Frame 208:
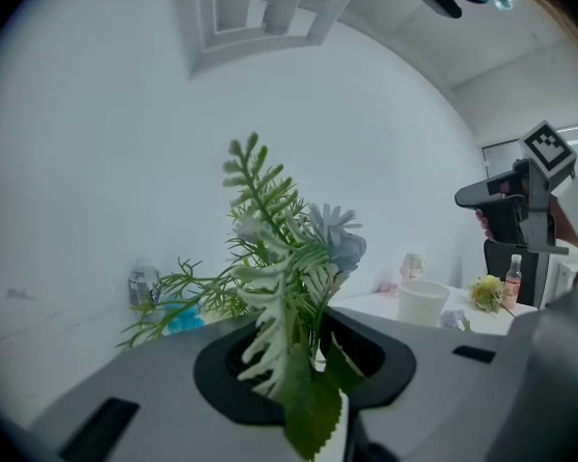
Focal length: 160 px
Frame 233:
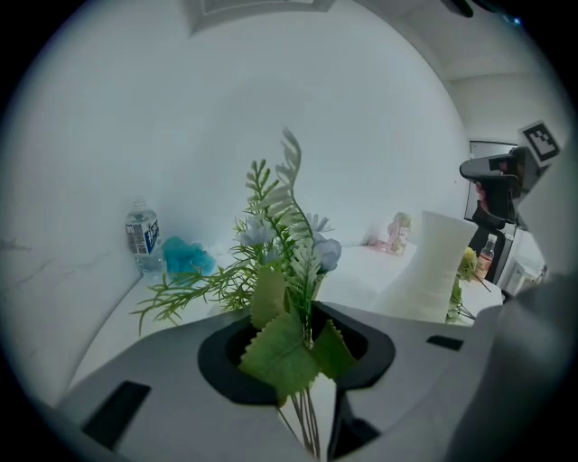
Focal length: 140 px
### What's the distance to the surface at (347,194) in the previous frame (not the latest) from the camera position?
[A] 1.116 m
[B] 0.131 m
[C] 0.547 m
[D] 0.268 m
[C] 0.547 m

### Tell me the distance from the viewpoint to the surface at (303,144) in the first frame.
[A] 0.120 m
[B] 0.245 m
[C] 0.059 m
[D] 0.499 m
[D] 0.499 m

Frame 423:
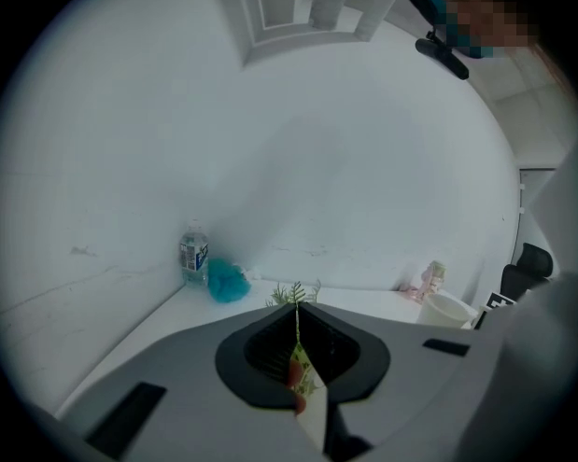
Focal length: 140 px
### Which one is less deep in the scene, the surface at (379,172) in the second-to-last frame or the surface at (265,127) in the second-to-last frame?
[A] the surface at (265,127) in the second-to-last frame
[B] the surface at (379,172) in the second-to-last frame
[A] the surface at (265,127) in the second-to-last frame

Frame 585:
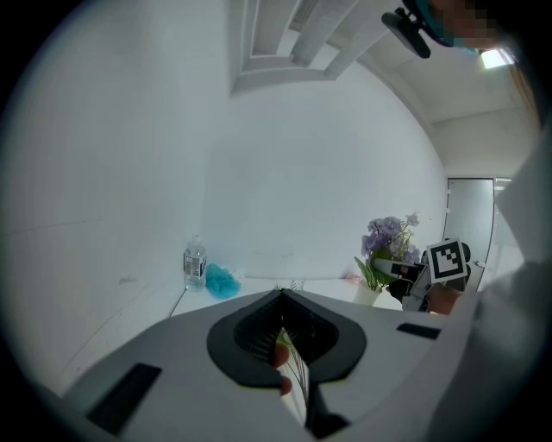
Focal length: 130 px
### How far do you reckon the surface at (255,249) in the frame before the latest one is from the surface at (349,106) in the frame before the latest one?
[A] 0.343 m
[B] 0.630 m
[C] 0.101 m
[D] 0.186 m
[B] 0.630 m

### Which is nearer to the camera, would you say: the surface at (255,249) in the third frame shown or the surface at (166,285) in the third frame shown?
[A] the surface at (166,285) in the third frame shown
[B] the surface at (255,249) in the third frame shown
[A] the surface at (166,285) in the third frame shown

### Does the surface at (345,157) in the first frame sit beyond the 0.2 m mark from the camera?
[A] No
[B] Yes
[B] Yes

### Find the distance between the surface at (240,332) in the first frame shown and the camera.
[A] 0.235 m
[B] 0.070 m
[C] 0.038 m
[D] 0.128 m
[B] 0.070 m

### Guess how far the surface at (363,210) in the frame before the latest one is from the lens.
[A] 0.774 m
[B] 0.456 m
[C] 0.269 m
[B] 0.456 m

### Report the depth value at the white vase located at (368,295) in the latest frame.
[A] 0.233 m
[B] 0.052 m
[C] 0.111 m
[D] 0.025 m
[A] 0.233 m

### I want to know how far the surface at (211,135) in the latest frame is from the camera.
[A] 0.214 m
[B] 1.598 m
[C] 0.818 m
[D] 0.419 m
[D] 0.419 m

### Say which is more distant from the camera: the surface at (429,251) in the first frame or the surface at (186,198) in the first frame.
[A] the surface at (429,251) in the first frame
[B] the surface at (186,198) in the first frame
[A] the surface at (429,251) in the first frame

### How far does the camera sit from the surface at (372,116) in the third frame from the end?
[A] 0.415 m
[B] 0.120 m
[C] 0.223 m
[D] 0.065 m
[A] 0.415 m

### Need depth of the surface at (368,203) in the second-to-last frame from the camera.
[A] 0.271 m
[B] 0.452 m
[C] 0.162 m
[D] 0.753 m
[B] 0.452 m

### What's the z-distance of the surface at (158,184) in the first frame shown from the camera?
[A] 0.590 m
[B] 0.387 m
[B] 0.387 m

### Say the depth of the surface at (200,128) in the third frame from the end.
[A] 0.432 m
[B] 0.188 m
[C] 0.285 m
[C] 0.285 m

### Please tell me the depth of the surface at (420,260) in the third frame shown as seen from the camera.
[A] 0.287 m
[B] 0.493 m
[B] 0.493 m

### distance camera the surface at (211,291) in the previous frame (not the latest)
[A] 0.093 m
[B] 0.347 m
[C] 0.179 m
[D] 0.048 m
[B] 0.347 m

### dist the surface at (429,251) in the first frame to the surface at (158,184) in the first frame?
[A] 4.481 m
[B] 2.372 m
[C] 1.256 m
[C] 1.256 m

